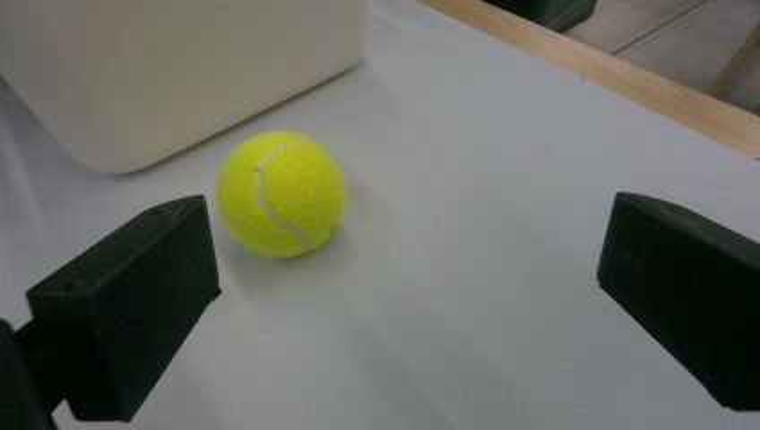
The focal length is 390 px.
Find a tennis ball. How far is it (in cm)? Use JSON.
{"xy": [280, 196], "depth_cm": 18.1}
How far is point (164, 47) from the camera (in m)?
0.218
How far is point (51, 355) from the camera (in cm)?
5.6
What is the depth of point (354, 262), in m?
0.222
